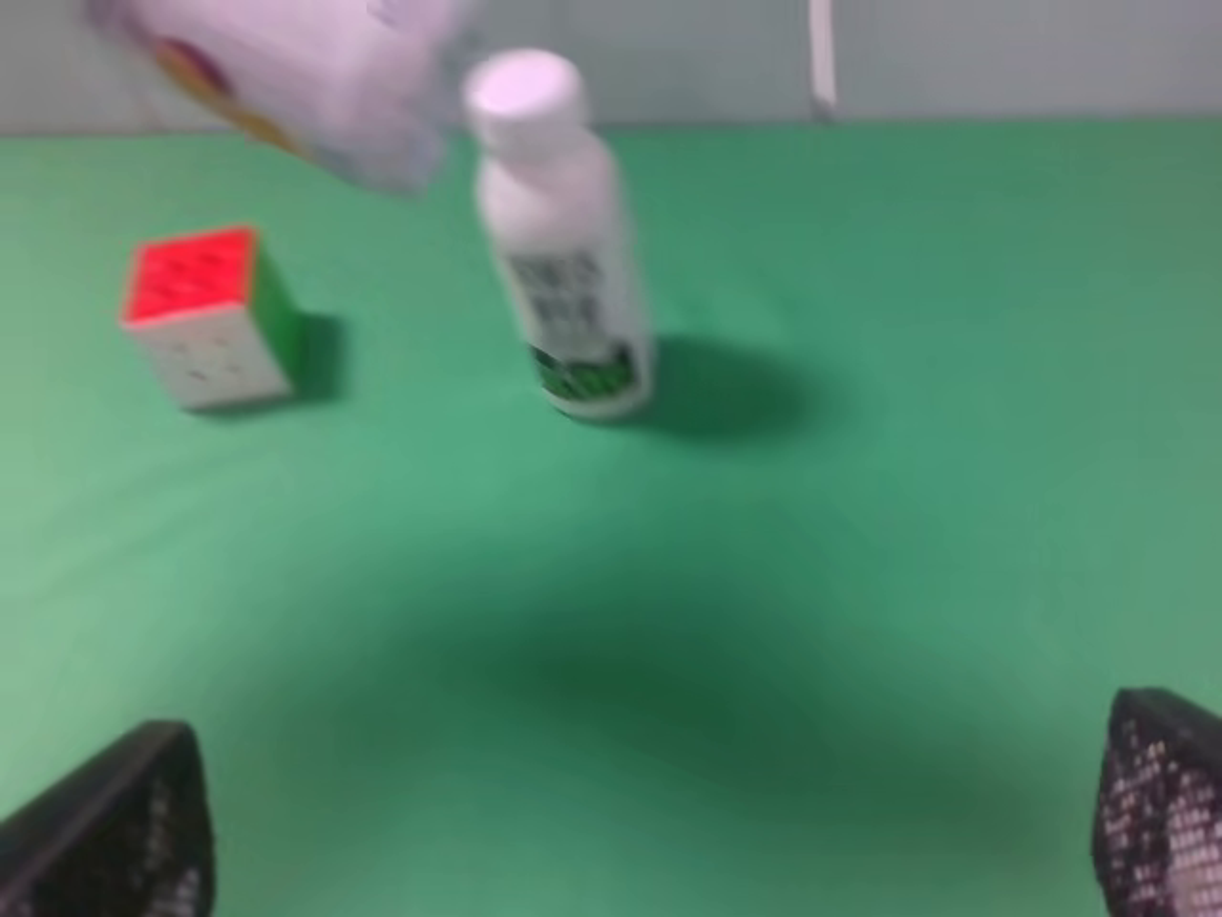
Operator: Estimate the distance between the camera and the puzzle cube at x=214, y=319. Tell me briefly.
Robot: The depth is 0.498 m.
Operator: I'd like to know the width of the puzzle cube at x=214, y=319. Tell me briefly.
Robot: That'd be about 0.074 m.
